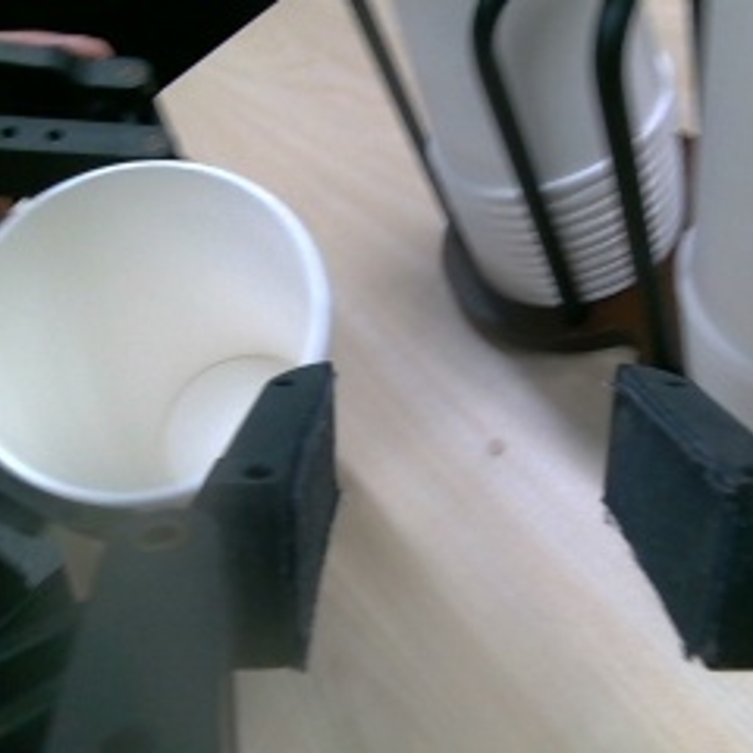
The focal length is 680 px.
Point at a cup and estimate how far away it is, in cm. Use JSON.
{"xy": [142, 293], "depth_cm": 16.6}
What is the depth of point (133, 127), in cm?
16.6
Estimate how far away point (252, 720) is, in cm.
20.3
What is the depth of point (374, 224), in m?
0.312
